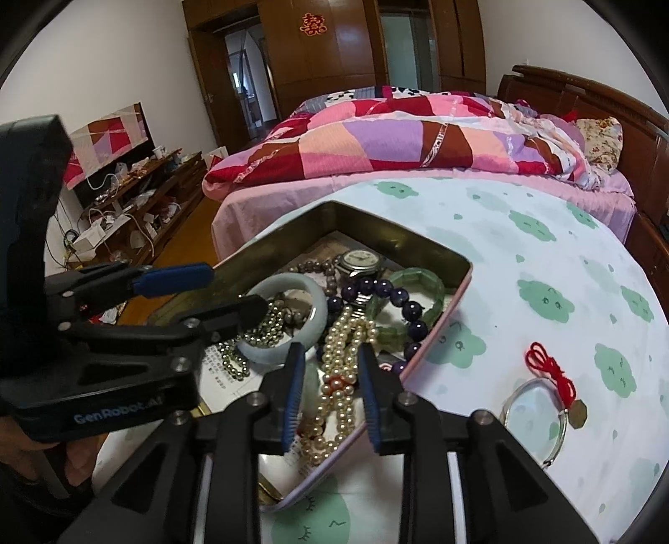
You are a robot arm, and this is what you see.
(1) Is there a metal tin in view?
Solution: yep
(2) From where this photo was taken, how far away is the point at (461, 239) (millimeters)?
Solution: approx. 239mm
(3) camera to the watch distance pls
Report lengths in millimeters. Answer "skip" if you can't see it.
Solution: approx. 212mm
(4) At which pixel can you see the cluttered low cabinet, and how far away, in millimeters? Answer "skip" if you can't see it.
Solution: (138, 197), 1312mm
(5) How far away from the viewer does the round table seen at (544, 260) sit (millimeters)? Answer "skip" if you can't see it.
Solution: approx. 198mm
